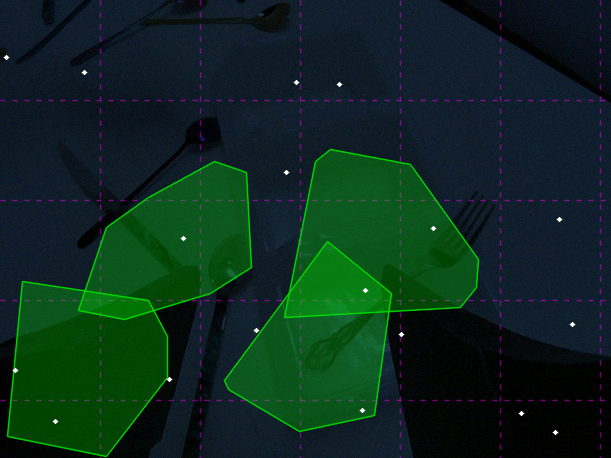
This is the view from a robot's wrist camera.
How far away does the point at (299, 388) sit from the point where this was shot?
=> About 28.6 cm.
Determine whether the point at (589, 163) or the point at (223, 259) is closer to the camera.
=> The point at (223, 259), it seems.
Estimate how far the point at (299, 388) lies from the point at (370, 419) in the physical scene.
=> 7.8 cm or so.
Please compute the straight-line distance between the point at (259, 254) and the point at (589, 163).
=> It's about 39.3 cm.
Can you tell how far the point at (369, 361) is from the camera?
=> About 33.4 cm from the camera.
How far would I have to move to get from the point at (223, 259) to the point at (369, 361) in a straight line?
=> roughly 16.7 cm
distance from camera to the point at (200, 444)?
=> It's about 30.5 cm away.
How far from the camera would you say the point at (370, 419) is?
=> It's about 31.6 cm away.
